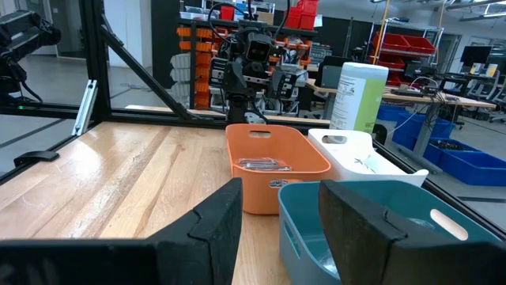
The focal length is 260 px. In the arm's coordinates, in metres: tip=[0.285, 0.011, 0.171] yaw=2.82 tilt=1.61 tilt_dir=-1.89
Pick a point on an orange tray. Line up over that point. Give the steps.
Orange tray: at (283, 142)
Spot straight below the gripper: below the image
Gap right in the image ≈ 0.060 m
Gap up in the image ≈ 0.416 m
Image right, in the arm's axes = (cos(yaw), sin(yaw)) = (cos(2.82), sin(2.82)) = (-0.949, 0.316)
Image up, in the arm's axes = (-sin(yaw), cos(yaw)) = (-0.316, -0.949)
Move = gap right · image right + gap up · image up = 0.060 · (-0.949, 0.316) + 0.416 · (-0.316, -0.949) = (-0.188, -0.376) m
Goal = tip + move = (0.285, 0.011) + (-0.188, -0.376) = (0.097, -0.365) m
Distance to move = √((-0.188)² + (-0.376)²) = 0.420 m
Lined up to begin with (within 0.02 m)? 0.420 ≥ 0.02, so no
